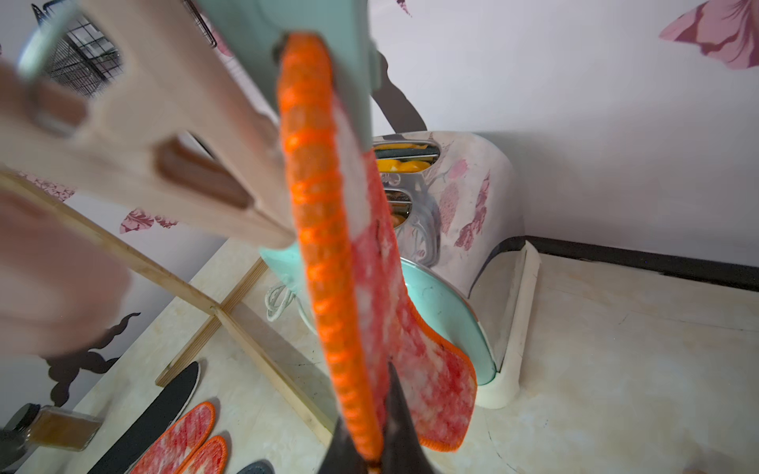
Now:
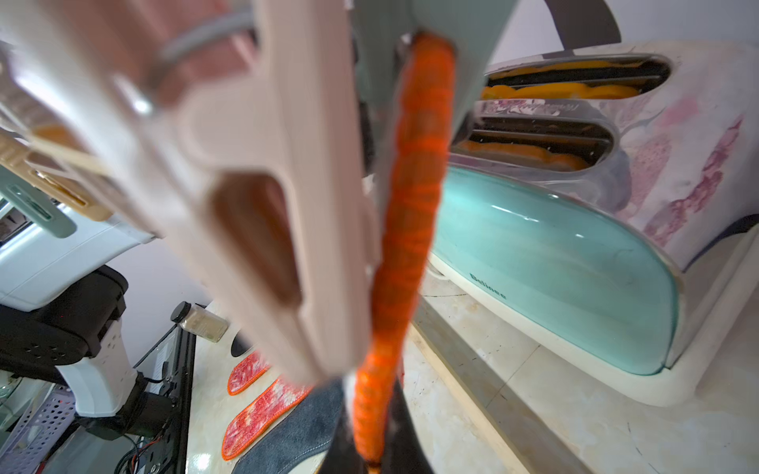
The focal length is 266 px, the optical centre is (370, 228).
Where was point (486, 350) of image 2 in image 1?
hidden
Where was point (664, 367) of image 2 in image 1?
[496, 372]
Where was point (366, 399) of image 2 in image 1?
moved
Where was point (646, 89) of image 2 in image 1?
[431, 164]
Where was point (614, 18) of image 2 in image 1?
[418, 114]
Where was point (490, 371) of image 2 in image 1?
hidden
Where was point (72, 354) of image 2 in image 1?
out of view
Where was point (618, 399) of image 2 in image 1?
[479, 412]
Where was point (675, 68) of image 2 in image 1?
[443, 150]
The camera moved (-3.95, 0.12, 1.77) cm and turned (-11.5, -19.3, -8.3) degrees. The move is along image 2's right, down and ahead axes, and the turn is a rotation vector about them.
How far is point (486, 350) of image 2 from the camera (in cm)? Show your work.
Match in image 1: hidden, so can't triangulate
Depth by eye ≈ 29.7 cm
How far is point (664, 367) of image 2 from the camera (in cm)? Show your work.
Match in image 1: (496, 372)
Lens distortion: small, but non-square pixels can throw off triangulation
Depth by eye ≈ 18.9 cm
